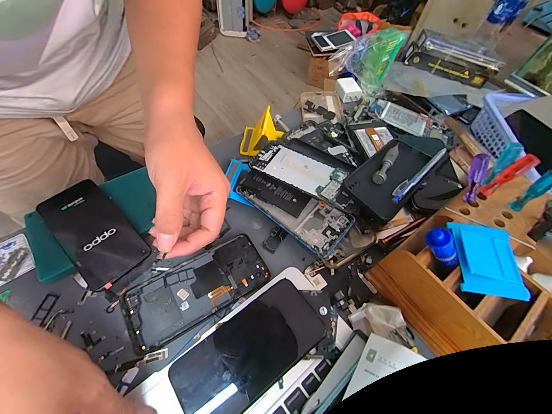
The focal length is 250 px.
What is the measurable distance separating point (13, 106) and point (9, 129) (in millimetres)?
44

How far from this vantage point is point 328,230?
0.337 metres

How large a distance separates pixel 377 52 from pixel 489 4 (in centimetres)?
153.0

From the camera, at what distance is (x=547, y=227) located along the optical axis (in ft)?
0.862

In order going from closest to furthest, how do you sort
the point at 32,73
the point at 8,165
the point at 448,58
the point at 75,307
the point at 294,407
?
the point at 294,407, the point at 75,307, the point at 32,73, the point at 8,165, the point at 448,58

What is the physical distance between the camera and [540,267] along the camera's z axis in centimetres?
25.4

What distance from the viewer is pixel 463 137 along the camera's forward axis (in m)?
0.421

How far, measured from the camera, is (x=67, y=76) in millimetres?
350

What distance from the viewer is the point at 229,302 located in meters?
0.302

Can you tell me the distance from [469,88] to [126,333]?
2.533 feet

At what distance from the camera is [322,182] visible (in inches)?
13.83

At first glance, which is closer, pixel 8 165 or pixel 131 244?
pixel 8 165

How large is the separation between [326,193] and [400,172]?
12.5 centimetres

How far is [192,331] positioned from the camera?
0.925ft

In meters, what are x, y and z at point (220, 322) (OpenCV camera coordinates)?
(-0.062, 0.130, 0.281)

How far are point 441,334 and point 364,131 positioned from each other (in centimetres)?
31.2

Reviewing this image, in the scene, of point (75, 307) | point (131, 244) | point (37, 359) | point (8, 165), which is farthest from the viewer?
point (131, 244)

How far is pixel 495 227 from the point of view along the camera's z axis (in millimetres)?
261

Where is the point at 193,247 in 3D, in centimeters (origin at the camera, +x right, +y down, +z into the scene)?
(-8.1, 4.0, 24.7)

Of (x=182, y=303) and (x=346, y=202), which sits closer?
(x=182, y=303)

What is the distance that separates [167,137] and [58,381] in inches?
8.01

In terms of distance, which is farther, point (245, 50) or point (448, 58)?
point (245, 50)

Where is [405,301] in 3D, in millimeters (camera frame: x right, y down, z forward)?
(148, 107, 284)
